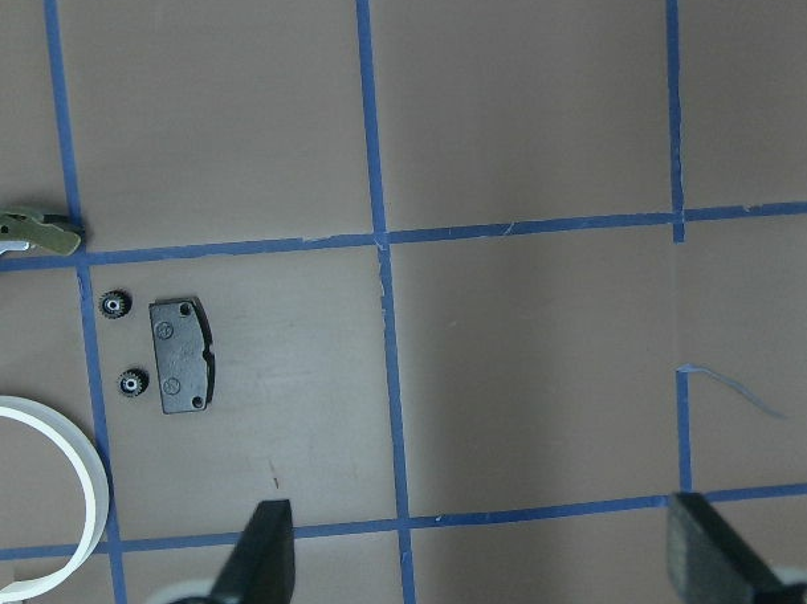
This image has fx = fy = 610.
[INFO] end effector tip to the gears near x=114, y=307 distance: 42.2 centimetres.
